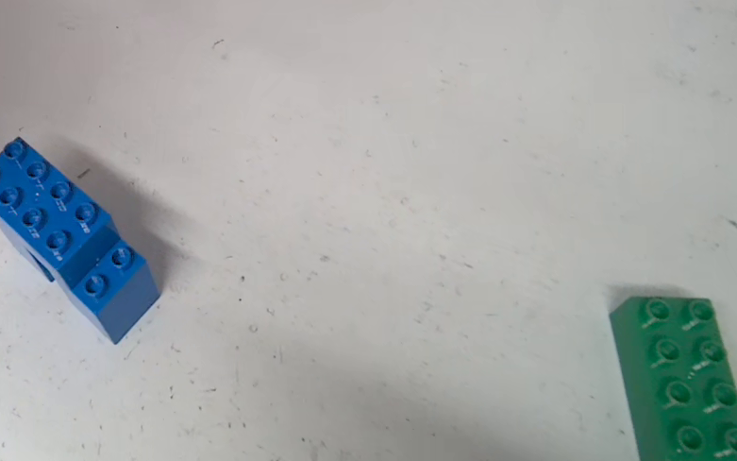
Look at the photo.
Operator: Give me the depth of point (333, 439). Reply in plain English.
Robot: Looks like 28 centimetres.
Operator: Range to point (84, 162)? Reply in plain English.
Robot: Estimated at 32 centimetres.
Operator: For point (518, 137) and point (621, 447), which is farther from the camera? Reply in plain English.
Robot: It would be point (518, 137).
Operator: What is the distance between the camera and point (701, 180)? Reply in plain English.
Robot: 36 centimetres.
